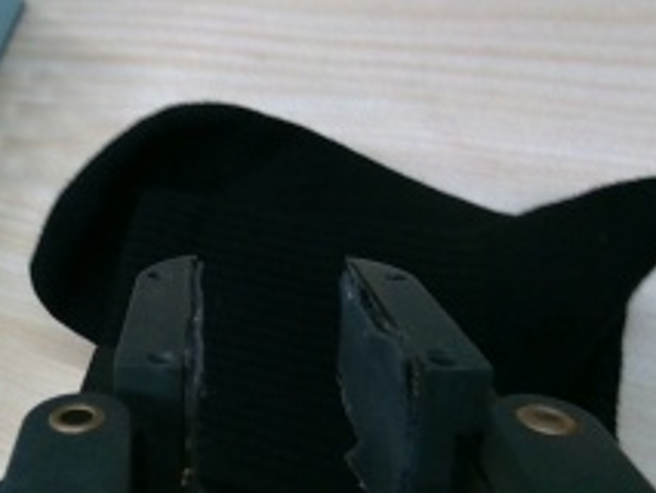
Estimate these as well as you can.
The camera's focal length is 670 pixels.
I'd like the distance from the camera to the sock @ (361, 232). (in centimetres) Roughly is fine. Digits only.
20
What distance separates point (383, 152) from the sock @ (361, 232)? (in centimetres) Roughly is fine. Digits only.
3
So how far is point (118, 189) from point (109, 118)? (in centimetres) Roughly is fine. Digits only.
4
In this picture, how far from the camera is point (491, 244)? (in centimetres) Roughly is fine. Digits only.
19
What's nearer the camera in this picture, point (93, 337) or point (109, 118)?
point (93, 337)
Tell me the distance between the camera and point (118, 189). (in centimetres) Roughly is fine. Digits only.
21
